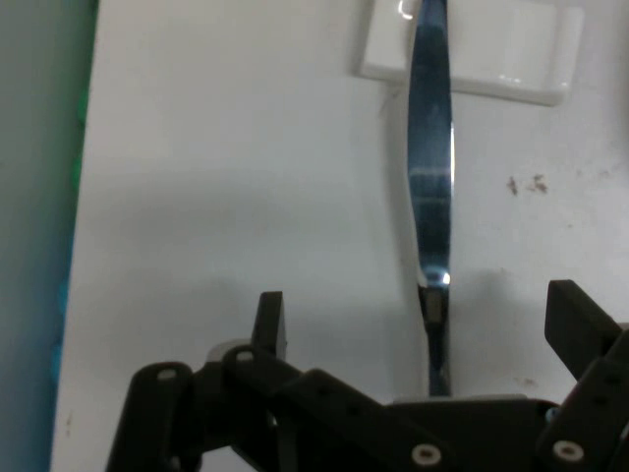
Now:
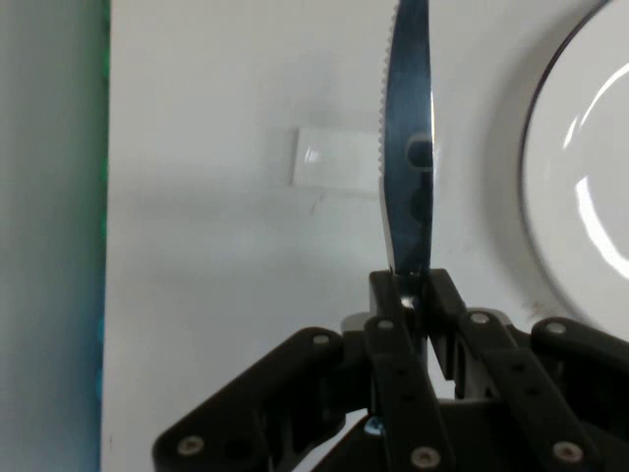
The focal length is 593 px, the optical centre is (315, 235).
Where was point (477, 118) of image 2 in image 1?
out of view
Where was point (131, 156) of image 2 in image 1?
[134, 23]
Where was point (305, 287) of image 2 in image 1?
[367, 218]
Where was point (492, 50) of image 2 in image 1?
out of view
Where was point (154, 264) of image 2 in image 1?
[156, 175]
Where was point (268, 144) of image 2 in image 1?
[331, 14]
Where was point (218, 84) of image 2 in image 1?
out of view
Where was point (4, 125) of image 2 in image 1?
out of view
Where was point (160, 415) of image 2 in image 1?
hidden
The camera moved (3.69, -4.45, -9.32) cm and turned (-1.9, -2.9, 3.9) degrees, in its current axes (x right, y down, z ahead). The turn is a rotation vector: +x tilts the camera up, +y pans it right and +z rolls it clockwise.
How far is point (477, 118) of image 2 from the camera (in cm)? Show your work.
Match in image 1: out of view, so can't triangulate
Depth: about 30.2 cm
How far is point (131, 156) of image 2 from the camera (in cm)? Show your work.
Match in image 1: (134, 23)
Lens distortion: small
Corrected for the turn = (134, 23) rotated by (1.9, 2.9, -3.9) degrees = (150, 16)
Parallax in y = 16 - 156 = -140 px
Pixels from centre = 16 - 235 = -219 px
Depth = (focal length * move down - pixels from centre * move ahead) / parallax = (593 * (-4.45) - (-219) * (-9.32)) / (-140) = (-2638.85 - 2041.08) / (-140) = -4679.93 / (-140) = 33.4 cm
